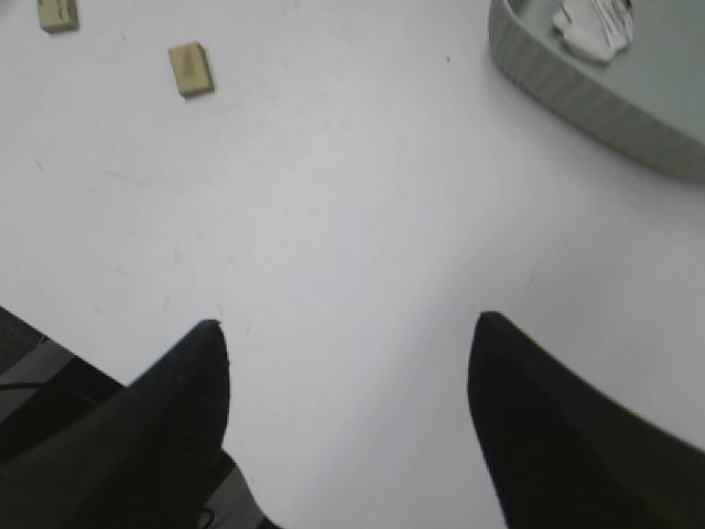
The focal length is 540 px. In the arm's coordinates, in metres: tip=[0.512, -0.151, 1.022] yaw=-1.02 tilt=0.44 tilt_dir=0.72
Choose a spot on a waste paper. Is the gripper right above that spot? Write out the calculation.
Waste paper: pixel (596, 29)
Spot straight below the gripper: (370, 285)
Error right in the image ≈ 0.139 m
Error up in the image ≈ 0.160 m
Image right, in the arm's axes = (cos(yaw), sin(yaw)) = (cos(-1.02), sin(-1.02)) = (0.523, -0.852)
Image up, in the arm's axes = (-sin(yaw), cos(yaw)) = (0.852, 0.523)
Move = error right × image right + error up × image up = 0.139 × (0.523, -0.852) + 0.160 × (0.852, 0.523) = (0.209, -0.035) m
Target = tip + move = (0.512, -0.151) + (0.209, -0.035) = (0.721, -0.186) m
Length of the move = √(0.209² + (-0.035)²) = 0.212 m
Lined up (within 0.02 m)? 0.212 ≥ 0.02, so no
